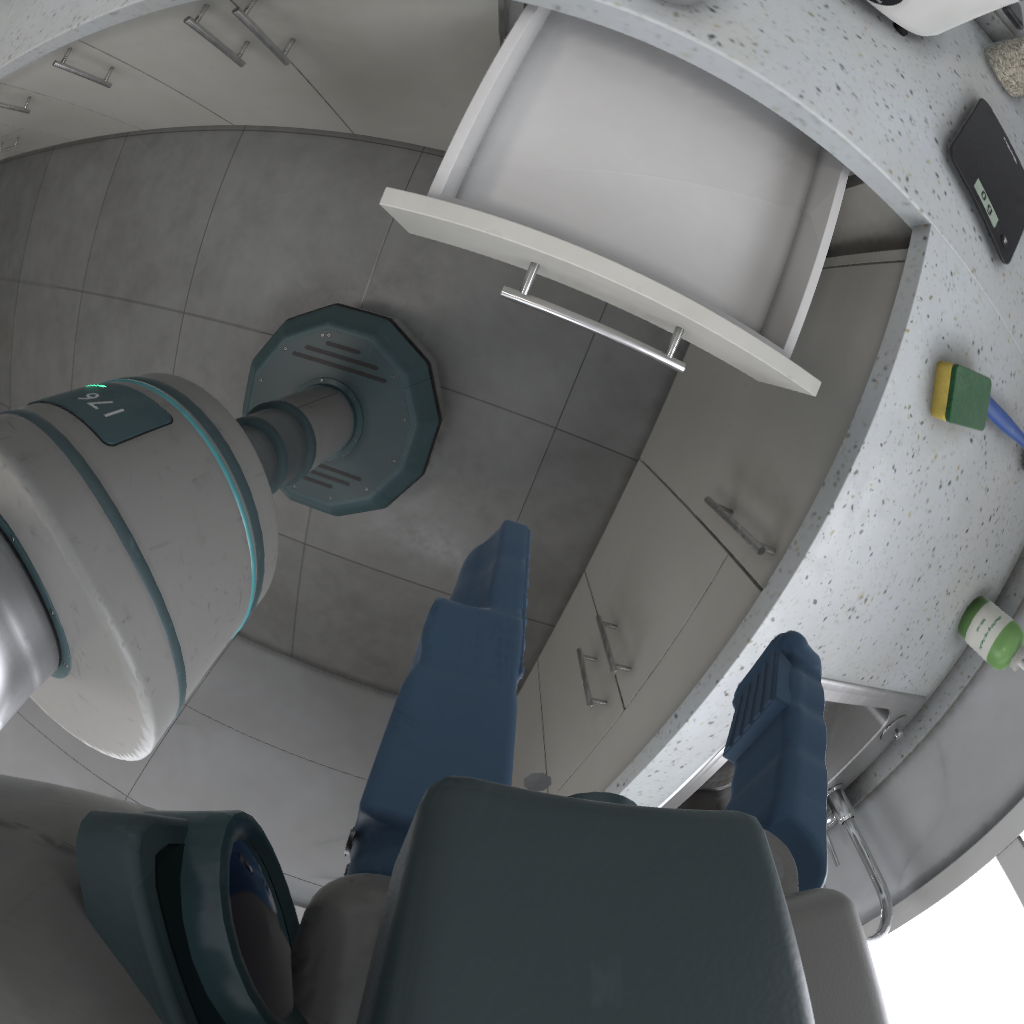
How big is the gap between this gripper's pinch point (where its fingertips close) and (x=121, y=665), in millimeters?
289

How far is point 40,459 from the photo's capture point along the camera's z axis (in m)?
0.173

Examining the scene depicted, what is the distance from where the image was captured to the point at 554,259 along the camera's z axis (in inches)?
13.11

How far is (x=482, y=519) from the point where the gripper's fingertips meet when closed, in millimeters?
1116

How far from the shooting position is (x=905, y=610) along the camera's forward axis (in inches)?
16.79

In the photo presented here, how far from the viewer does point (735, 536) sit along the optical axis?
1.899 ft

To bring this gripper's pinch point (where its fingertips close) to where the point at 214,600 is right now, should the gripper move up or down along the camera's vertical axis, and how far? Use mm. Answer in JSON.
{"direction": "down", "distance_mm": 59}

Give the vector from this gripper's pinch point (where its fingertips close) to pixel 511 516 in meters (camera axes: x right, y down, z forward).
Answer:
(-0.004, -0.006, 1.110)

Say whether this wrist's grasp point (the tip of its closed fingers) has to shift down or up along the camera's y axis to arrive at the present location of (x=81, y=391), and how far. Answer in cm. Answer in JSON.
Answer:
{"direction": "up", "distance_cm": 12.8}

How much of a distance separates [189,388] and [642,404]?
1.049 metres

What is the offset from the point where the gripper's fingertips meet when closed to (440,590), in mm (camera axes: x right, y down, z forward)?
(-226, 227, 1205)

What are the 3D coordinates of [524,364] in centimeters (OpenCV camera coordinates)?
(3.2, -38.1, 109.6)

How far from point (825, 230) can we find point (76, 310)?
82.37 inches

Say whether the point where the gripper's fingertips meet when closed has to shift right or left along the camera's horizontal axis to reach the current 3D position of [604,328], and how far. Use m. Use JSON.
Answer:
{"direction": "right", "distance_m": 0.088}

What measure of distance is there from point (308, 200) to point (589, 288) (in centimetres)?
101.1

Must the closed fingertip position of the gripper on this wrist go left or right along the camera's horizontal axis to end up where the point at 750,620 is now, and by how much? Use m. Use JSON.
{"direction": "right", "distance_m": 0.268}

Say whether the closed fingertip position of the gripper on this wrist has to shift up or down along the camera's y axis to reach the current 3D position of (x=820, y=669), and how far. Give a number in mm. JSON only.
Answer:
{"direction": "down", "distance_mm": 33}

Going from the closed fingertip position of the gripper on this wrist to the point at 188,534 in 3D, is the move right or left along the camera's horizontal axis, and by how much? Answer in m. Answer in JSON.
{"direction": "left", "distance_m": 0.265}

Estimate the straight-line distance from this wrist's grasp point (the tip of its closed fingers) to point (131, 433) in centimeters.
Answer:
34.0

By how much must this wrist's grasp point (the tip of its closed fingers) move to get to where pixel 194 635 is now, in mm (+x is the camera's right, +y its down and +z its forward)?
(-267, 84, 141)
